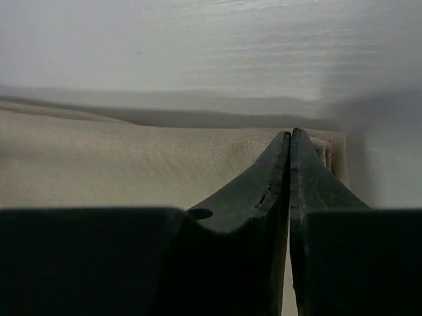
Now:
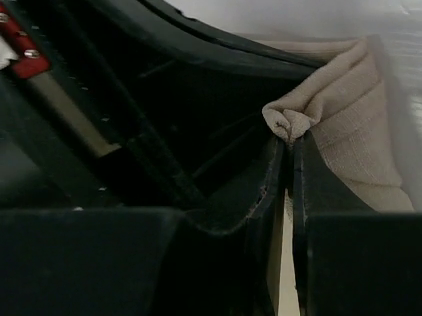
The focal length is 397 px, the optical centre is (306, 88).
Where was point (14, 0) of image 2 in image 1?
moved
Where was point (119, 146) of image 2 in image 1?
moved
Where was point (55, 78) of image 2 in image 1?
out of view
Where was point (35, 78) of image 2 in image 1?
out of view
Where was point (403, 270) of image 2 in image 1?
on the gripper
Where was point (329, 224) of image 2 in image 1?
on the gripper
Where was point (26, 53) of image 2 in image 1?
out of view
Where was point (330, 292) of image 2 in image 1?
on the gripper
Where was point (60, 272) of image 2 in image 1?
on the gripper
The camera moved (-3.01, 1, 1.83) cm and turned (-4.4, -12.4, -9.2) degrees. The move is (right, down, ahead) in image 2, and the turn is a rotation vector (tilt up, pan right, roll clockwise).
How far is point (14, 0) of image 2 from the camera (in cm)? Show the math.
In image 1: it moved, so can't triangulate
Depth by eye ≈ 9.1 cm
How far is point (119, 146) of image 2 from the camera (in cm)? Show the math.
In image 1: it moved, so can't triangulate
Depth by eye ≈ 11.4 cm
